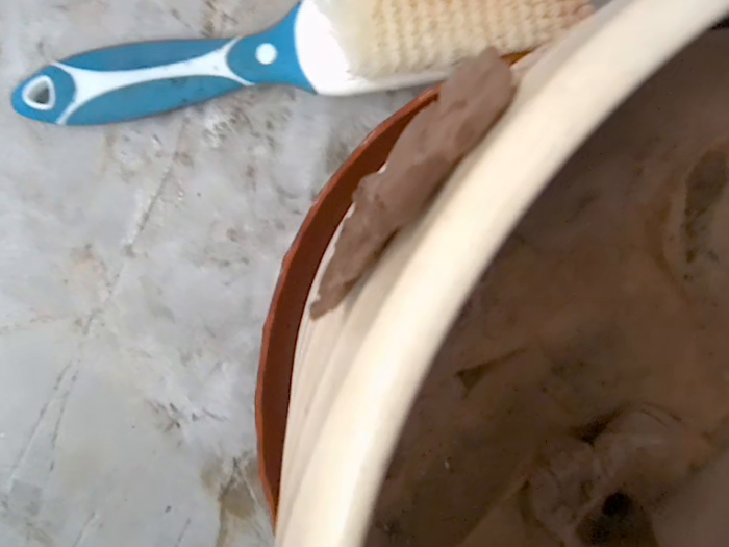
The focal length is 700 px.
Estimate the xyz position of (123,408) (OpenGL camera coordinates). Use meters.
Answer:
(-0.087, -0.044, -0.246)

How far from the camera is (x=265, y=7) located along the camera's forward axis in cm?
23.7

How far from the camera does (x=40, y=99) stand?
22.3 cm

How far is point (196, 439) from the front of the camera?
0.250 m

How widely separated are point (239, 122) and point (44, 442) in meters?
0.126

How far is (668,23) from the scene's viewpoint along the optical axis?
8.2cm

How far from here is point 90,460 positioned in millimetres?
247

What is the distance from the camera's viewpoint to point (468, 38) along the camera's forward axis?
8.94 inches

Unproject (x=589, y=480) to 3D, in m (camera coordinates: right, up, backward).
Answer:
(0.044, -0.038, -0.148)

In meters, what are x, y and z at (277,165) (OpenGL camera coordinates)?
(-0.032, 0.036, -0.244)

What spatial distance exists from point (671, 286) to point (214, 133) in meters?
0.157

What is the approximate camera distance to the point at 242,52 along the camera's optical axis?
0.230 m

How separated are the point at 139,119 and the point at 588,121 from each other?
0.624 ft

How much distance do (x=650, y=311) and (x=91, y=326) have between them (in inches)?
7.18

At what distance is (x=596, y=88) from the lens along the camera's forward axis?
3.20 inches

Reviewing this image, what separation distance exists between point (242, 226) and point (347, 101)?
0.055 m

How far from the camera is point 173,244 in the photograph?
242mm
